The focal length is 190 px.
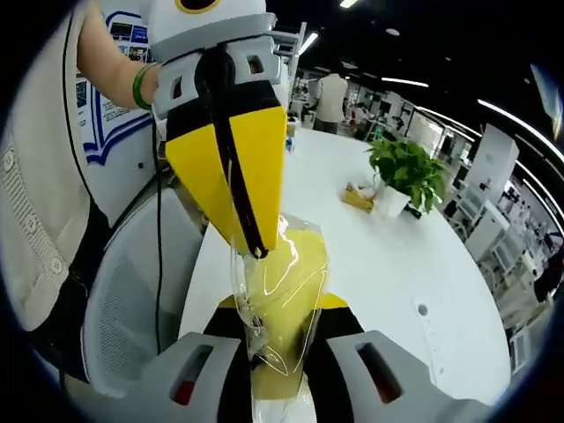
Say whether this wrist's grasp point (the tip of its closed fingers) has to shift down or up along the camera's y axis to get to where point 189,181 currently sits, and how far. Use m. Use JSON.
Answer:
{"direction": "up", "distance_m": 0.066}

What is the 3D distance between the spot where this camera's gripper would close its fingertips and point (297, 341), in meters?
0.056

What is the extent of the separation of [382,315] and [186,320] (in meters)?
0.435

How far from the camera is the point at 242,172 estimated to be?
0.218ft

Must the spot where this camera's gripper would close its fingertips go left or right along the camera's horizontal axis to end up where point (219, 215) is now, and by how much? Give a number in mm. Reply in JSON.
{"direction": "left", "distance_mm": 36}

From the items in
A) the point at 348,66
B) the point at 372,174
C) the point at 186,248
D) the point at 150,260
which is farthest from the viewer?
the point at 348,66

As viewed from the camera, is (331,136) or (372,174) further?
(331,136)

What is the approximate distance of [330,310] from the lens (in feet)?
0.254

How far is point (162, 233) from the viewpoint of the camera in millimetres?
336

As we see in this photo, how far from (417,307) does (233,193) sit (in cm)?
56.2

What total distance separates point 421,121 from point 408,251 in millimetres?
6178

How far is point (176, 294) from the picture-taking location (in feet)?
1.104

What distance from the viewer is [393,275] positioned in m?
0.451

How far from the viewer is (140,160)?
59.33 inches

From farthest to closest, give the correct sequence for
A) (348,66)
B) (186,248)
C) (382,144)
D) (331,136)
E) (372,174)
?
(348,66) → (331,136) → (372,174) → (382,144) → (186,248)

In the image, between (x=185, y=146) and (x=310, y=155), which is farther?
(x=310, y=155)

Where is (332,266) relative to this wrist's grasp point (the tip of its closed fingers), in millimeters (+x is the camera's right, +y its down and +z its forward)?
(118, 97, 331)

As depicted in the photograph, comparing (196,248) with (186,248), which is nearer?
(186,248)

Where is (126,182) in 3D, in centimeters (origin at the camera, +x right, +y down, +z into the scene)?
(-154.6, -25.3, 133.8)

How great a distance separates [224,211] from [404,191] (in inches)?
27.93

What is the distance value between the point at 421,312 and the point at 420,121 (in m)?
6.402

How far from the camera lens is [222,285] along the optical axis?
0.367 m

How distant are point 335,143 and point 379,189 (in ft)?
2.940

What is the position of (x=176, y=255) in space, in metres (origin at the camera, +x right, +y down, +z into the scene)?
(-0.243, 0.107, 0.366)

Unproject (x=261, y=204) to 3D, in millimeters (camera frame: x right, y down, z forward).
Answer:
(-8, -1, 69)

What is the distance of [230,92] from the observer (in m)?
0.069

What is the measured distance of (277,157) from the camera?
0.219 feet
